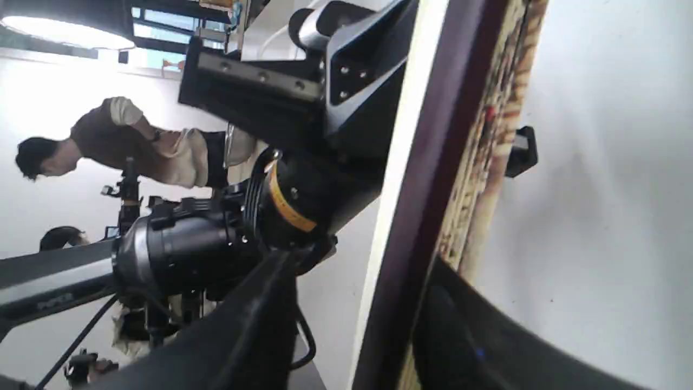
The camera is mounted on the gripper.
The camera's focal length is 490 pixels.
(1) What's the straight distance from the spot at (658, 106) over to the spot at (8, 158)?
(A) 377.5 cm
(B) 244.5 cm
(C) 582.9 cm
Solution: A
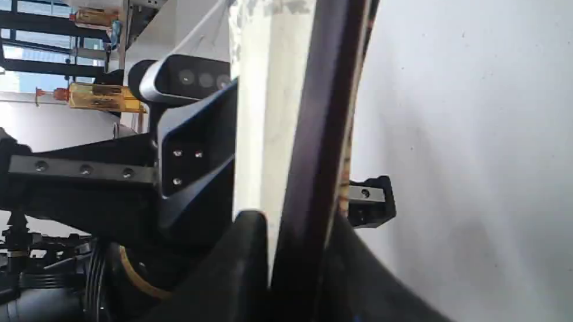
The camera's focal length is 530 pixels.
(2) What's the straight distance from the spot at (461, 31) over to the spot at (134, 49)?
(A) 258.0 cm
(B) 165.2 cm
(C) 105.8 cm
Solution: B
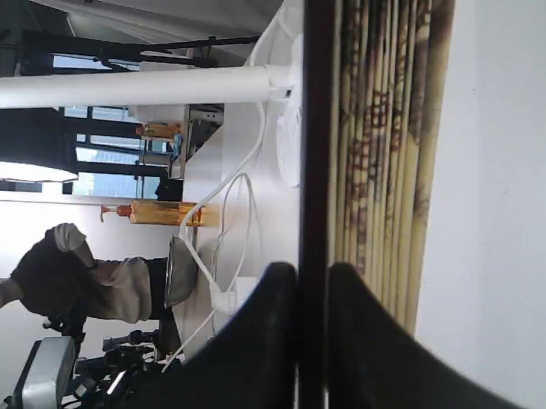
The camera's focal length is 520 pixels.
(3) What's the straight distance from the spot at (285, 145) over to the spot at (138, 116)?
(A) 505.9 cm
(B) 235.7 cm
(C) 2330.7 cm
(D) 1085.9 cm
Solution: B
